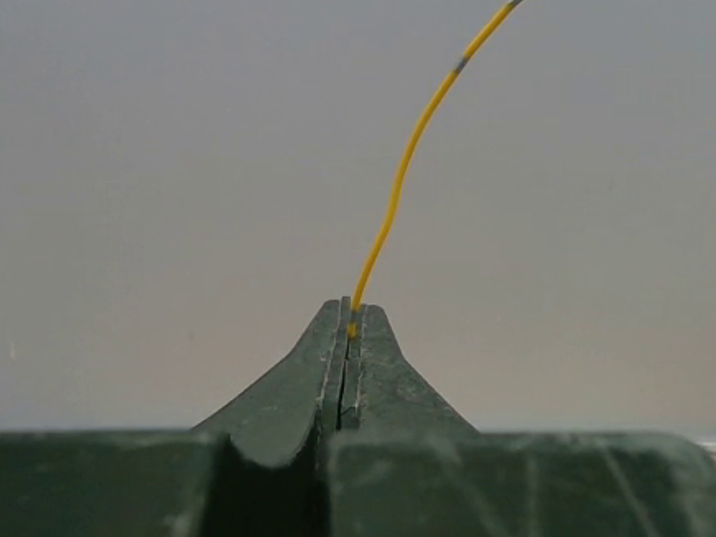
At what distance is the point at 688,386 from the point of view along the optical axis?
799 mm

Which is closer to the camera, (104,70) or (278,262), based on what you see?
(104,70)

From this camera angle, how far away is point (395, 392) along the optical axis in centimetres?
9.2

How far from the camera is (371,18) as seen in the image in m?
0.590

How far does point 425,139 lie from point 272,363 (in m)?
0.287

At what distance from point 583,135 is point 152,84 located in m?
0.431

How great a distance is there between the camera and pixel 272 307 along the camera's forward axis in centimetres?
67.7

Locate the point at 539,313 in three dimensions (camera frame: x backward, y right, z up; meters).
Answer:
(-0.729, 0.206, -0.051)

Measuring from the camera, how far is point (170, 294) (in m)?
0.656

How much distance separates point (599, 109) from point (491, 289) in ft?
0.727

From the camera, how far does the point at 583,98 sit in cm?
64.8

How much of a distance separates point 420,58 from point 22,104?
1.195 ft

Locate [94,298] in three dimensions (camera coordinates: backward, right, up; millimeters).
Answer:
(-646, -260, -30)

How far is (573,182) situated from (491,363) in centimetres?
22.5

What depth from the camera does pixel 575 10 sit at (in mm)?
615

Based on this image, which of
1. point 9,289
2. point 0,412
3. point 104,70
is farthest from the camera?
point 0,412

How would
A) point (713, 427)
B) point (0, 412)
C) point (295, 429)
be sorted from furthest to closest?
1. point (713, 427)
2. point (0, 412)
3. point (295, 429)

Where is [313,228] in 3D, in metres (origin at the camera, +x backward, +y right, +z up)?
(-0.654, -0.045, 0.041)

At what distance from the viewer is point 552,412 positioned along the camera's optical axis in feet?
2.559

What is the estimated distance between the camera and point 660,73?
0.650 m

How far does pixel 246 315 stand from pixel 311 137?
19.7 centimetres
